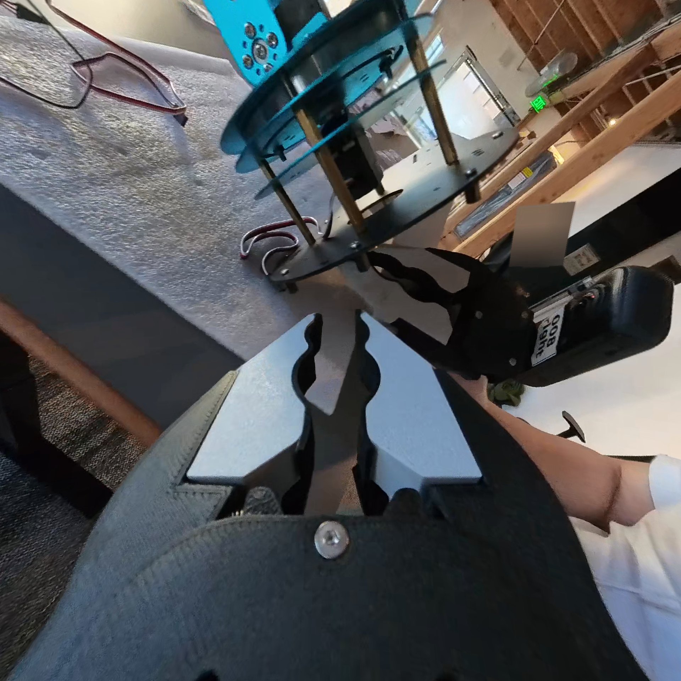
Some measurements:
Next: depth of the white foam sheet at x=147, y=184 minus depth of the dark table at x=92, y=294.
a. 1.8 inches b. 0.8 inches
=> a
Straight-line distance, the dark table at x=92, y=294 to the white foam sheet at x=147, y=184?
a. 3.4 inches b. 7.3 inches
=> a
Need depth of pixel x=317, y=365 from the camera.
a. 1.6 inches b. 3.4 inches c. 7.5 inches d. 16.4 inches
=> c
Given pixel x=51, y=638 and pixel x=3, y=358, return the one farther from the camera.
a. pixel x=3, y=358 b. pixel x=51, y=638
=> a
